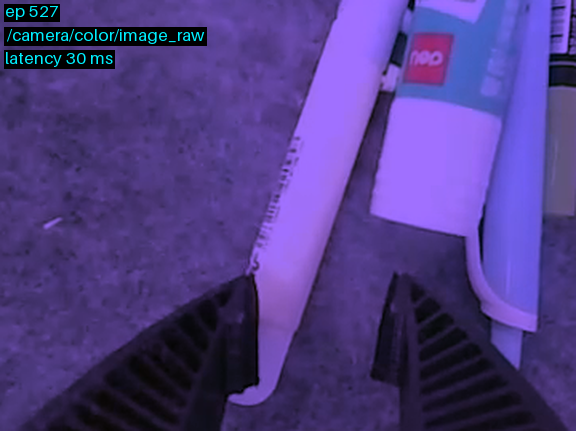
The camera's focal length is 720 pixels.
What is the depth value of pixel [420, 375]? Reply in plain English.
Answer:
I'd say 0.104m.
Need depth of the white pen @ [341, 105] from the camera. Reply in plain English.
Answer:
About 0.130m.
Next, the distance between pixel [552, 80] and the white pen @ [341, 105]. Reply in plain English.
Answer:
About 0.040m, straight-line.
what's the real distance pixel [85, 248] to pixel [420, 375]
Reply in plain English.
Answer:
Looks like 0.064m.
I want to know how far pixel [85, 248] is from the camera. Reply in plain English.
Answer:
About 0.132m from the camera.
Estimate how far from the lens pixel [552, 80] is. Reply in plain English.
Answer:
Depth: 0.133m.
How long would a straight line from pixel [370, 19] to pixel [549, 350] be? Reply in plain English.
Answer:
Roughly 0.075m in a straight line.
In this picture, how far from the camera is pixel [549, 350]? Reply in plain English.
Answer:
About 0.146m.
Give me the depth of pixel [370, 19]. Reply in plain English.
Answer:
That's 0.131m.
